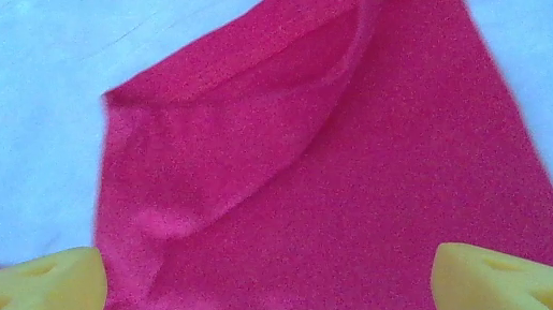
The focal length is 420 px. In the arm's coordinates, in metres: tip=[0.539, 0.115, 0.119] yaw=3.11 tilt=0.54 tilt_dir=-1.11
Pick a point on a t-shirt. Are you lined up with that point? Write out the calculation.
T-shirt: pixel (374, 172)
Going straight down, the gripper lands at: (326, 189)
Error right in the image ≈ 0.021 m
Error up in the image ≈ 0.009 m
Image right, in the arm's axes = (cos(yaw), sin(yaw)) = (cos(3.11), sin(3.11)) = (-1.000, 0.032)
Image up, in the arm's axes = (-sin(yaw), cos(yaw)) = (-0.032, -1.000)
Move = error right × image right + error up × image up = 0.021 × (-1.000, 0.032) + 0.009 × (-0.032, -1.000) = (-0.021, -0.008) m
Goal = tip + move = (0.539, 0.115) + (-0.021, -0.008) = (0.518, 0.107) m
Distance to move = √((-0.021)² + (-0.008)²) = 0.022 m
Lined up (within 0.02 m)? 0.022 ≥ 0.02, so no
